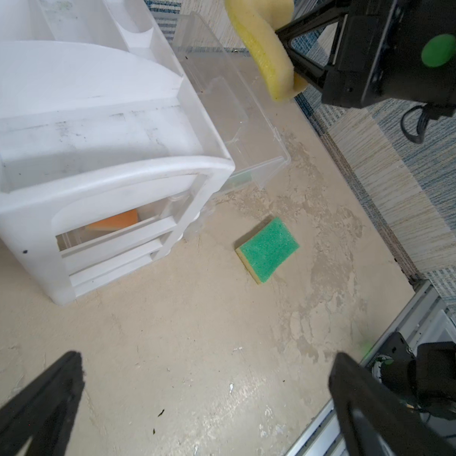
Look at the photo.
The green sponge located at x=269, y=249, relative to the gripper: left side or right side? Hmm, right.
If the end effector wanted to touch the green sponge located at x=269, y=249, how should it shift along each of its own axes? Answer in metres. The gripper should go 0.109m right, 0.163m down and 0.329m forward.
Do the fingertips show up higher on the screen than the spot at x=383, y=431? Yep.
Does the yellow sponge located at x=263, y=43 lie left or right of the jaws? Should be right.
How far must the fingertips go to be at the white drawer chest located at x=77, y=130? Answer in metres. Approximately 0.182m.
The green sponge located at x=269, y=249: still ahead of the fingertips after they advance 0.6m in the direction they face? nope
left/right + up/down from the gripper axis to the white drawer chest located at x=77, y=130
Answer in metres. You'd move 0.100m left and 0.058m up.
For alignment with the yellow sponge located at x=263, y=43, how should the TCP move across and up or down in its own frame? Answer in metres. Go 0.045m right and 0.116m up.
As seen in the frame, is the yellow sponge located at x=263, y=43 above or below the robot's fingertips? In the frame, the yellow sponge located at x=263, y=43 is above the robot's fingertips.
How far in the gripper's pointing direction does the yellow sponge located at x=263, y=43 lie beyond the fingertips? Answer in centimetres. 18.9cm in the pointing direction.
